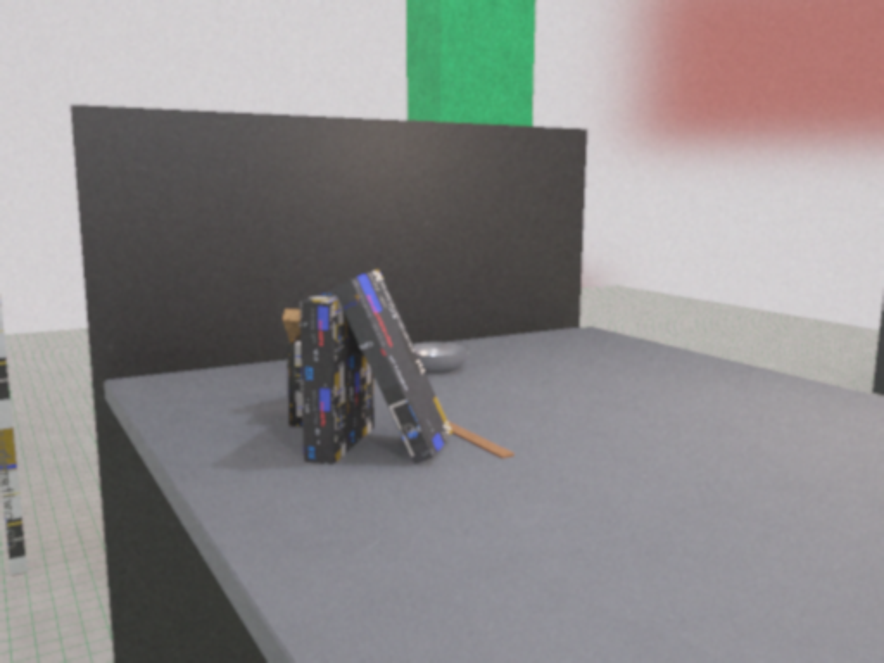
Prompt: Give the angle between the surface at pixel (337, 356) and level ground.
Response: approx. 90°

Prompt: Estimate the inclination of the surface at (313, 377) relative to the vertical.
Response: approx. 0°

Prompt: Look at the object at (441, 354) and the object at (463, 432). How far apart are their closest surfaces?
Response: approx. 0.206 m

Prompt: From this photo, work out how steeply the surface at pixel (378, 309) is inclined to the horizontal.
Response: approx. 65°

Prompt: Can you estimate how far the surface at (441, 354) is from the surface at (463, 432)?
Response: approx. 0.356 m

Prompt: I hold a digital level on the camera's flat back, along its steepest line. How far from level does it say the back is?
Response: approx. 79°

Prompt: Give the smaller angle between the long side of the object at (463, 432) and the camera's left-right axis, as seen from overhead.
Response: approx. 58°

